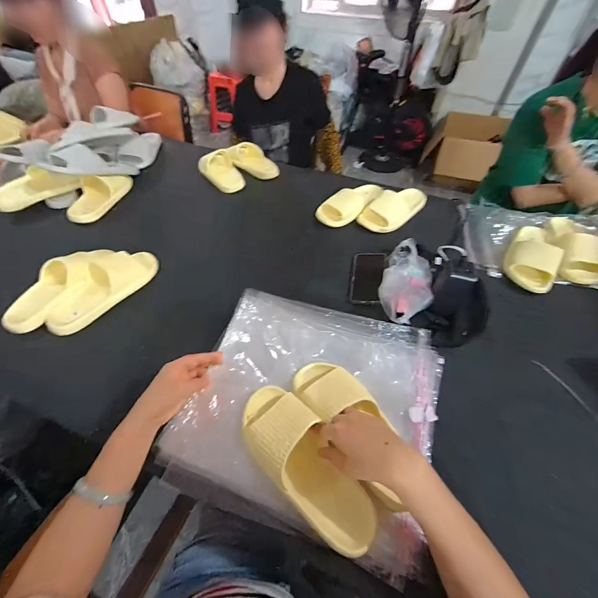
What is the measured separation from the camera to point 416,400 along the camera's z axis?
460 millimetres

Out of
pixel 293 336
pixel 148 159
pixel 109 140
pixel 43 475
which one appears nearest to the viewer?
pixel 293 336

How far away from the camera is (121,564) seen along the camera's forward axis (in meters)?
0.924

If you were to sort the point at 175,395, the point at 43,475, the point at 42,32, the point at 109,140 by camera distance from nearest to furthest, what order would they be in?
the point at 175,395 < the point at 43,475 < the point at 109,140 < the point at 42,32

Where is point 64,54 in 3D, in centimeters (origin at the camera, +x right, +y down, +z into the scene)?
(-104.7, -109.3, 121.2)

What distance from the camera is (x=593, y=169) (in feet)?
2.723

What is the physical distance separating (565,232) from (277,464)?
0.892 m

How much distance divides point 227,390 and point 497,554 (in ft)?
1.294

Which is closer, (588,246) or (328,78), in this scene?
(588,246)

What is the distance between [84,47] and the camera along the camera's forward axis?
1.184 meters

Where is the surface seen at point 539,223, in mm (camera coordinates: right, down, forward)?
(682, -216, 783)

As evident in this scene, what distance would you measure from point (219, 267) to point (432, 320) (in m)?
0.529

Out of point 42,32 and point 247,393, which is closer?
point 247,393

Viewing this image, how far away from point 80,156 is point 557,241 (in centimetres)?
140.1

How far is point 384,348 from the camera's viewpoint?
0.517 meters

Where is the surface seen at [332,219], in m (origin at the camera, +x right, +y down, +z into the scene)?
(0.096, -0.233, 0.797)

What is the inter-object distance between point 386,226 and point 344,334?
0.387 meters

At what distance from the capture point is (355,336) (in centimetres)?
53.5

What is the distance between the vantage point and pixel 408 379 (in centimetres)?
48.5

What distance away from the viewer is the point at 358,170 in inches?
101.25

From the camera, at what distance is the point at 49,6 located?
1115mm

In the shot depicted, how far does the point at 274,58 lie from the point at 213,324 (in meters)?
1.126

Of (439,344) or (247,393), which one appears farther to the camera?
(439,344)
